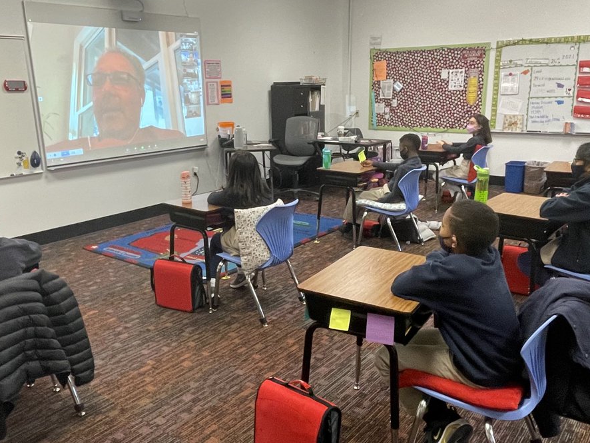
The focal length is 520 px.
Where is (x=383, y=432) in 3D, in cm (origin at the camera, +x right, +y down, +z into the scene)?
(39, 94, 230)

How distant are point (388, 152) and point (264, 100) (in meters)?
1.90

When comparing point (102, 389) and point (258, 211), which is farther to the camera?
point (258, 211)

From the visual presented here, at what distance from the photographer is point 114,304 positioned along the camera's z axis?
369 centimetres

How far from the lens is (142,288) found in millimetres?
3976

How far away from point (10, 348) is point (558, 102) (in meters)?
7.06

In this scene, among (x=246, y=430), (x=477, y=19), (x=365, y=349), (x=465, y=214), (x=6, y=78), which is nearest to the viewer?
(x=465, y=214)

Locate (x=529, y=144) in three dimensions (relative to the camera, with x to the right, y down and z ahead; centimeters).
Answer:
(323, -106, 728)

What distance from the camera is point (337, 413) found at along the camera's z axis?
1896 millimetres

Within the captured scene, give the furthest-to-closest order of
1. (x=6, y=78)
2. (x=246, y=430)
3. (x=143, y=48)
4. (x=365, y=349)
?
(x=143, y=48)
(x=6, y=78)
(x=365, y=349)
(x=246, y=430)

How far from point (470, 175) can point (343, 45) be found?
13.2 ft

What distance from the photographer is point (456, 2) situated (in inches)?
293

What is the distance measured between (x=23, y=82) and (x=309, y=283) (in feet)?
12.9

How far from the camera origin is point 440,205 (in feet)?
20.5

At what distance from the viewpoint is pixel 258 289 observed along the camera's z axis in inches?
155

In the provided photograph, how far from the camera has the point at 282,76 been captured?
7.59 m

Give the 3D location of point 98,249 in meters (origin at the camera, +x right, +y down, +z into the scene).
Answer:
(-1.89, 0.27, 4.90)

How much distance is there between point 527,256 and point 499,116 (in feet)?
15.1

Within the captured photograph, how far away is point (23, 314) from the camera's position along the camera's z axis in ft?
6.39

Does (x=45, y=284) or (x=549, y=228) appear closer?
(x=45, y=284)

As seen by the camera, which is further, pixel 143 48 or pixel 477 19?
pixel 477 19

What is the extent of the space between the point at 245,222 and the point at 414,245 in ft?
7.51

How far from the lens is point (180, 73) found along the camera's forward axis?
6132 millimetres
